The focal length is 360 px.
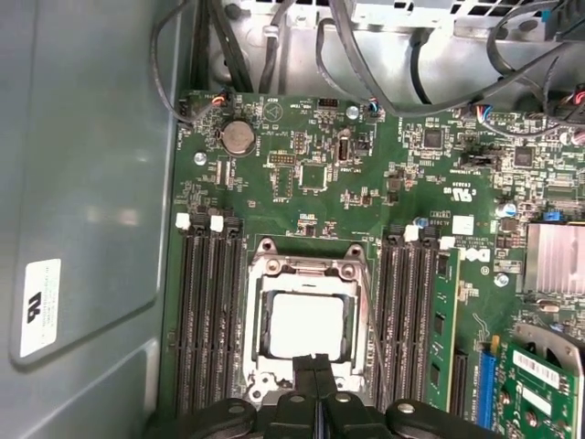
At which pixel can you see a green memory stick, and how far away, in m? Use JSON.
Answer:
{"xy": [445, 303], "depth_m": 0.205}

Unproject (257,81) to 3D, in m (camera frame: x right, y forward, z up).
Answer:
(-0.023, 0.248, 0.097)

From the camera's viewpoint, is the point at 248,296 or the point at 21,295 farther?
the point at 248,296

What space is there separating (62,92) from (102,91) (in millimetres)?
26

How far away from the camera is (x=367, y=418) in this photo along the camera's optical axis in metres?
0.096

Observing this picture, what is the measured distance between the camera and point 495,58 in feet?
0.707

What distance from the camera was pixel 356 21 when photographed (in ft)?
0.520

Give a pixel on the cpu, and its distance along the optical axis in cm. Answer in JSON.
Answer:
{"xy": [306, 322], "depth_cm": 22.0}

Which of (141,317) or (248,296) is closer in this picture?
(141,317)

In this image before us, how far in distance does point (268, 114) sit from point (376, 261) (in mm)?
115

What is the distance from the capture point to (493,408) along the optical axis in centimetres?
21.5

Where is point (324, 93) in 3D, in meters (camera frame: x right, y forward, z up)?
(0.023, 0.245, 0.088)

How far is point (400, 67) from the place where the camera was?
243 mm

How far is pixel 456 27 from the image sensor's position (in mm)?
245

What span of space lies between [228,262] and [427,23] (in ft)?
0.542

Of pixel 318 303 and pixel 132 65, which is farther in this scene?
pixel 318 303

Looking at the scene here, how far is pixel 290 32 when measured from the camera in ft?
0.806

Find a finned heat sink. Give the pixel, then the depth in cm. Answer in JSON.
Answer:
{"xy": [553, 257], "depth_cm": 21.5}

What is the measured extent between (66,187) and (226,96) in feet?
0.369

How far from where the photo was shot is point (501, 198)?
22.8 cm
